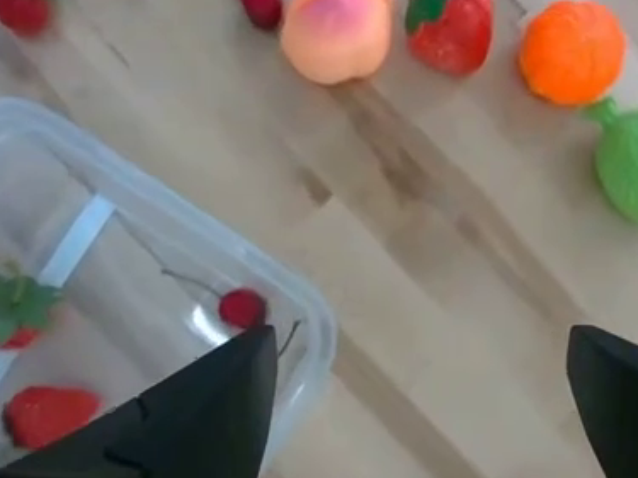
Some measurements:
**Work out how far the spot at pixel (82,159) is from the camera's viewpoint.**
~293 mm.

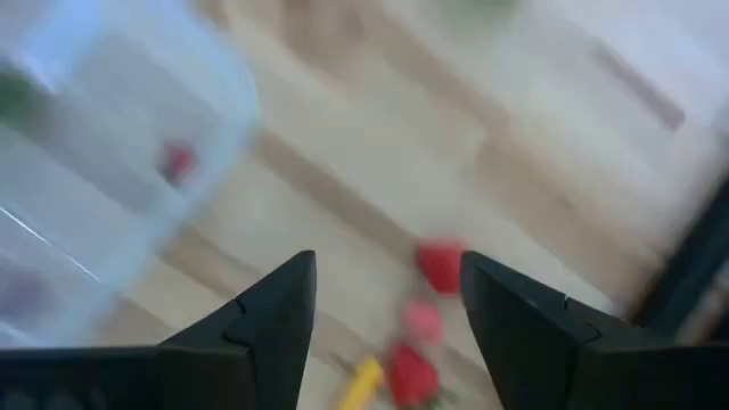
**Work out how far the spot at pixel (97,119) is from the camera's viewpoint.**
~216 mm.

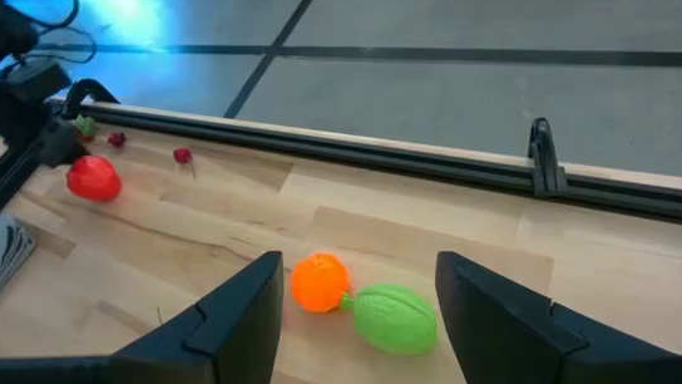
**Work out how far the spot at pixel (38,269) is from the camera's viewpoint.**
~507 mm.

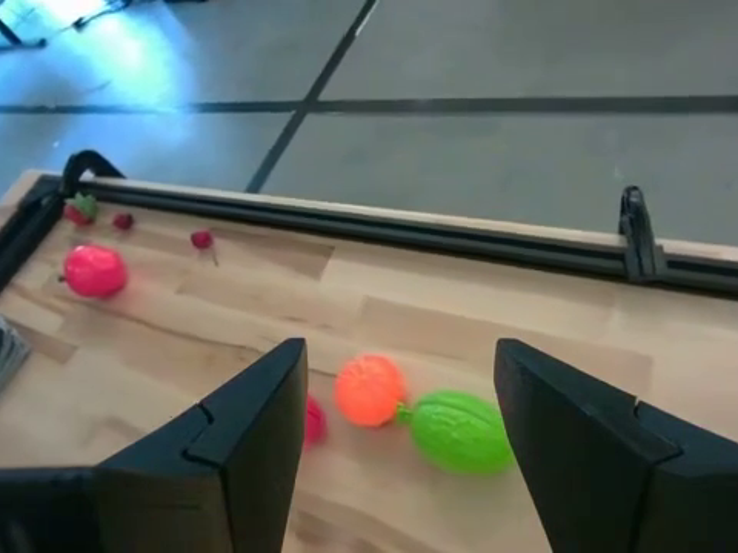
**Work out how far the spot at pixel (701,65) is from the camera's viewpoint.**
~1655 mm.

